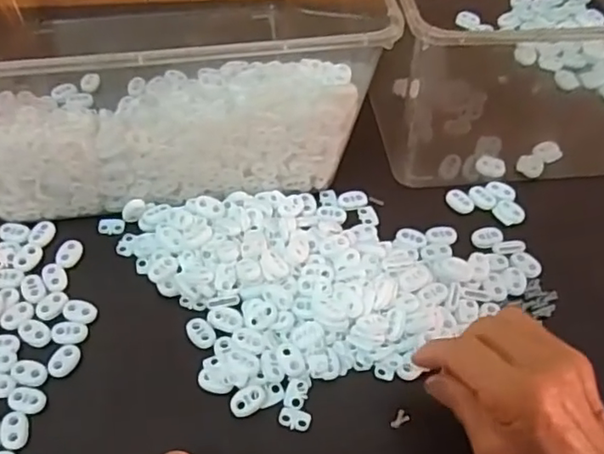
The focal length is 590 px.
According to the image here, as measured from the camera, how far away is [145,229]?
42.6 cm

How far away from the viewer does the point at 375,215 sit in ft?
1.486

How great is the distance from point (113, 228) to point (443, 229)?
0.795ft

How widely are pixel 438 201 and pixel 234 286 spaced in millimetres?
176

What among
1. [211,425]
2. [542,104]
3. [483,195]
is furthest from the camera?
[542,104]

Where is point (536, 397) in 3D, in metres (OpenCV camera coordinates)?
(0.106, 0.079, 0.268)

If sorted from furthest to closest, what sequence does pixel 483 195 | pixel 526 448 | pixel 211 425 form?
pixel 483 195 > pixel 211 425 > pixel 526 448

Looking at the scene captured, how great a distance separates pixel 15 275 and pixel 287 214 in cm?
19.3

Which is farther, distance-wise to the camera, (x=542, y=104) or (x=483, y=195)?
(x=542, y=104)

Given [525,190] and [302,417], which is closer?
[302,417]

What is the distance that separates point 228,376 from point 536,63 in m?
0.422

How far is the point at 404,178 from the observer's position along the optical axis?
475mm

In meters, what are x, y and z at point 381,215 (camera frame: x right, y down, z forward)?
(0.058, -0.005, 0.454)

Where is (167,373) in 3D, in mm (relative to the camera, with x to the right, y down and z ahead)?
(-85, 93, 356)

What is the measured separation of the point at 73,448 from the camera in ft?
1.061

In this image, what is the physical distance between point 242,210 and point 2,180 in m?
0.163

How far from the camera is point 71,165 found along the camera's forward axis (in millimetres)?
394

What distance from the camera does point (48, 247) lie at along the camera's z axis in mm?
414

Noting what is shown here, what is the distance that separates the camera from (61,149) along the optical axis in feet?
1.243

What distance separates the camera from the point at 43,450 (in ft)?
1.060

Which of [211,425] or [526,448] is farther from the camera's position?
[211,425]

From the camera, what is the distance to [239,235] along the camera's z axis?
414mm

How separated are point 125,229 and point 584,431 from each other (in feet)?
1.053
